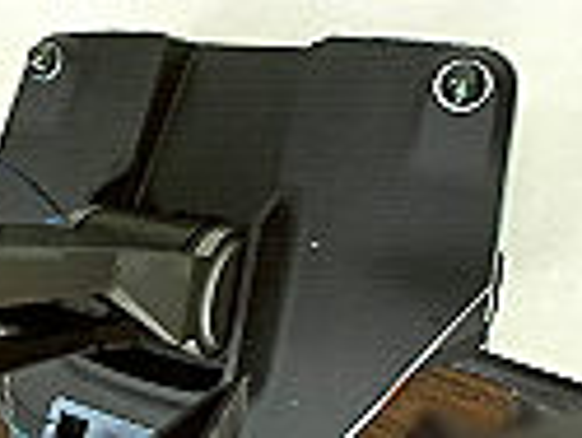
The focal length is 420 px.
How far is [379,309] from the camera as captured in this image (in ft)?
1.309

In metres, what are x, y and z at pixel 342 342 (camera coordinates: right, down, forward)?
(0.049, 0.118, 0.400)

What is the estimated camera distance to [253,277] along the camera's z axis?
1.339 feet

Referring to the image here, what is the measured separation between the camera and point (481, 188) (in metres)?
0.398

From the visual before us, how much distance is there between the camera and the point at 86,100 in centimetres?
56.8

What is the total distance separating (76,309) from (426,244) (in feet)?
1.001

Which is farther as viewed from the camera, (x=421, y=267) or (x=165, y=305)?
(x=421, y=267)

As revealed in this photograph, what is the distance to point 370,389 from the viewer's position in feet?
1.264

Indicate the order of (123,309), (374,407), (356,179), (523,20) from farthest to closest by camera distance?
(523,20), (356,179), (374,407), (123,309)

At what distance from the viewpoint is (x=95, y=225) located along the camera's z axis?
41.5 centimetres

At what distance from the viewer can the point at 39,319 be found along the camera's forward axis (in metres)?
0.306

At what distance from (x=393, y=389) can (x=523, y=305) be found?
34.3 centimetres

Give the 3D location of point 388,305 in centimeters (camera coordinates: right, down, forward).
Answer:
(9.4, 8.2, 39.8)

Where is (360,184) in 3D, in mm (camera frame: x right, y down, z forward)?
(72, -36, 429)

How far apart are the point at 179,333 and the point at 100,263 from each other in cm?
9.8

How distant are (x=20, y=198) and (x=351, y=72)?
0.452 metres

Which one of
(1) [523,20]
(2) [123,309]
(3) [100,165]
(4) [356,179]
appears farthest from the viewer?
(1) [523,20]

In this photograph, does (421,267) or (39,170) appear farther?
(39,170)

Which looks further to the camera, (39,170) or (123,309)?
(39,170)

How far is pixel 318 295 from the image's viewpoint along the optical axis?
1.359 ft

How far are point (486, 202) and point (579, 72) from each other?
40.9cm

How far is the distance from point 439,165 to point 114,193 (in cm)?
37.5

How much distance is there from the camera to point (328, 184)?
1.432ft
